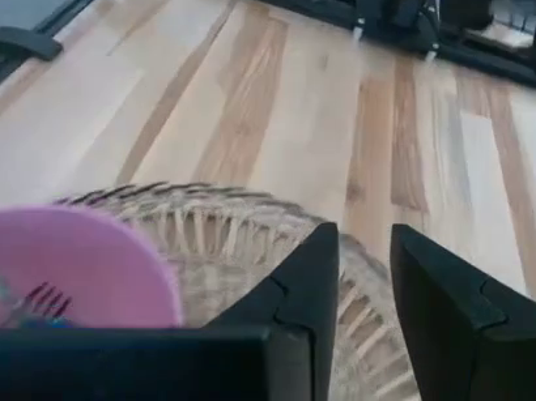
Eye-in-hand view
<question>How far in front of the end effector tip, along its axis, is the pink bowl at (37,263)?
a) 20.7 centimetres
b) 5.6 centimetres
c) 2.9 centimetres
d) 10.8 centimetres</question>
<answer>d) 10.8 centimetres</answer>
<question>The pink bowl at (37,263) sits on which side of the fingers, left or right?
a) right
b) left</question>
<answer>b) left</answer>
